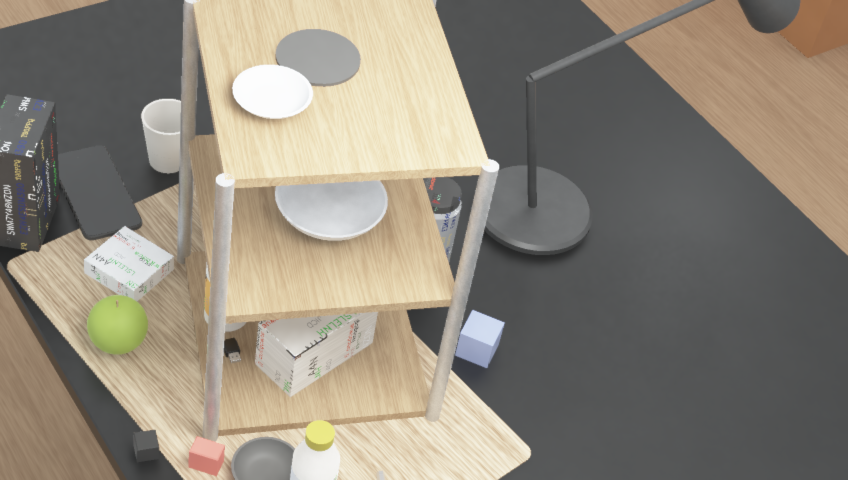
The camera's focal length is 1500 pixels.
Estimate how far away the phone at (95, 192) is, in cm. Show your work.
True span ≈ 7.8 cm
Endpoints: (69, 205), (122, 180)
Apparent span = √((122 − 69)² + (205 − 180)²) = 59 px
Distance = focal length × true span ÷ apparent span = 1500 × 7.8 ÷ 59 = 198.3 cm
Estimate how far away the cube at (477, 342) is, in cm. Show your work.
True span ≈ 6.0 cm
Endpoints: (470, 361), (488, 316)
Apparent span = √((488 − 470)² + (361 − 316)²) = 48 px
Distance = focal length × true span ÷ apparent span = 1500 × 6.0 ÷ 48 = 187.5 cm
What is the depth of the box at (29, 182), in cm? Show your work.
True span ≈ 19.0 cm
Endpoints: (29, 250), (30, 98)
Apparent span = √((30 − 29)² + (250 − 98)²) = 152 px
Distance = focal length × true span ÷ apparent span = 1500 × 19.0 ÷ 152 = 187.5 cm
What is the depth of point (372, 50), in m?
1.579
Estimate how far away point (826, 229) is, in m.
3.097
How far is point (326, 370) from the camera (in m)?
1.775
